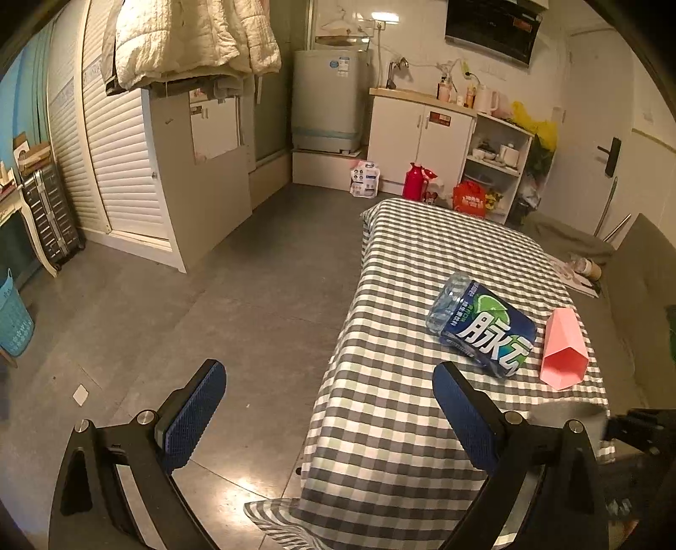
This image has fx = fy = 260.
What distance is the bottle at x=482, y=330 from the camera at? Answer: 21.0 centimetres
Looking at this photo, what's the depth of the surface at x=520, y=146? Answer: 139.9 centimetres
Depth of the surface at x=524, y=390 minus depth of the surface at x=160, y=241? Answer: -85.6 centimetres
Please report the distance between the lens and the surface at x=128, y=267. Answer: 109.7 centimetres
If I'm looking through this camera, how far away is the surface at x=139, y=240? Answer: 109.3 centimetres
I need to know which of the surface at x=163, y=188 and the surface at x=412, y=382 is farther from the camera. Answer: The surface at x=163, y=188
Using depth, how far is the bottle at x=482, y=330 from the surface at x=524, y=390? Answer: 10.3 centimetres
